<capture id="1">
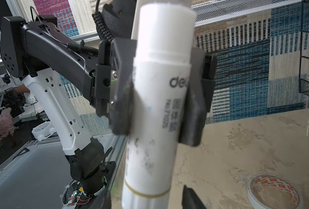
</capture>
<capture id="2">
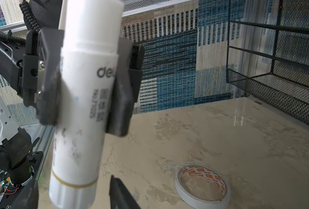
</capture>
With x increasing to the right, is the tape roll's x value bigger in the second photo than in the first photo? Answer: no
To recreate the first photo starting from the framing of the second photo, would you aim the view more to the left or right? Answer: left
